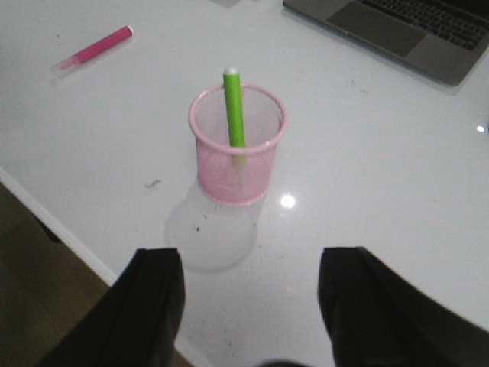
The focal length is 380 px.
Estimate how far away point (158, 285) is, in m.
0.095
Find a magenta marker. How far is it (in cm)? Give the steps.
Position in the image: (114, 38)
Endpoints: (55, 73), (132, 28)
Size in pixels = √((132 - 55)² + (73 - 28)²) = 89 px
True size ≈ 12.5 cm
Depth = focal length × true size / size in pixels = 380 × 12.5 / 89 = 53.4 cm
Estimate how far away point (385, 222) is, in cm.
39.8
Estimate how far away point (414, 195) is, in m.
0.419
